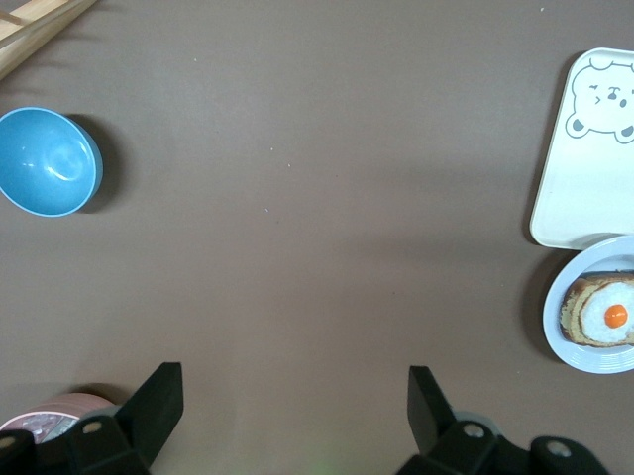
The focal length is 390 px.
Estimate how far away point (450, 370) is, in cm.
61.8
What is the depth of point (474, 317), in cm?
59.5
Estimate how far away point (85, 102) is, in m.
0.51
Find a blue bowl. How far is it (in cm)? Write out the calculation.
Location: (48, 162)
Endpoints: (51, 111), (51, 217)
Apparent span = 217 - 111 = 106 px
Actual span: about 13.5 cm
Distance from the camera = focal length * actual span / apparent span = 390 * 13.5 / 106 = 49.7 cm
